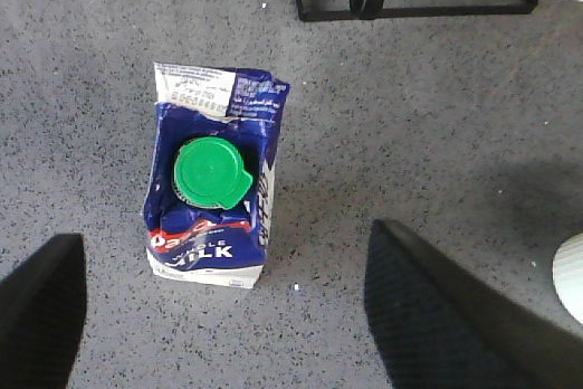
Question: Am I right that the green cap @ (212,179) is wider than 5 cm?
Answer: No.

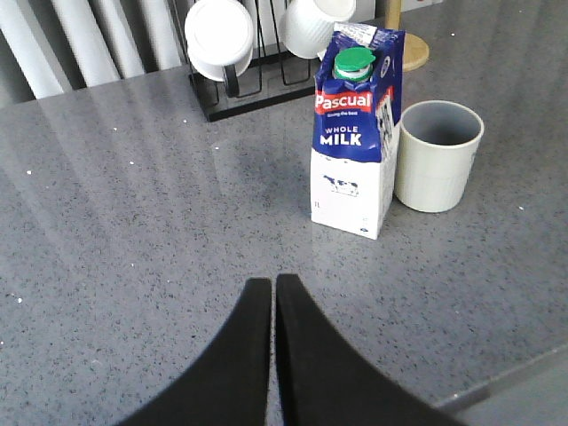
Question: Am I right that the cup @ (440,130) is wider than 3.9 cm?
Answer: Yes.

